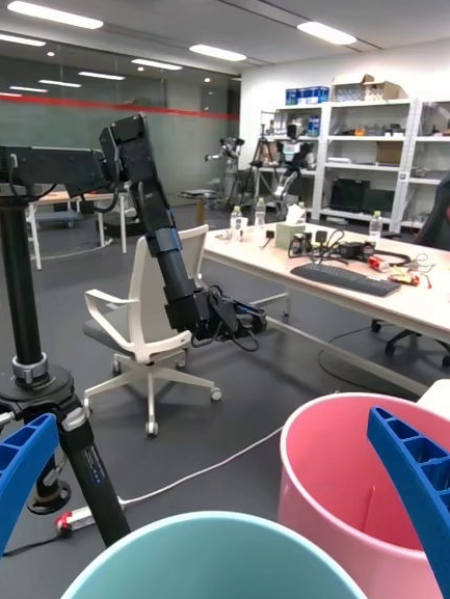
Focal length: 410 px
(1) Can you tell if the pink bin at (353,492) is more than 0.3 meters away from the camera?
A) Yes
B) No
Solution: A
(2) Can you tell if pixel (218,209) is more than 4.6 meters away from the camera?
A) Yes
B) No
Solution: A
(3) Can you tell if pixel (445,195) is more than 1 meter away from the camera?
A) Yes
B) No
Solution: A
(4) Can you tell if pixel (341,49) is more than 14 meters away from the camera?
A) Yes
B) No
Solution: B
(5) Can you tell if pixel (154,348) is more than 3 meters away from the camera?
A) No
B) Yes
Solution: A
(6) Can you tell if pixel (236,525) is more than 0.1 meters away from the camera?
A) Yes
B) No
Solution: A
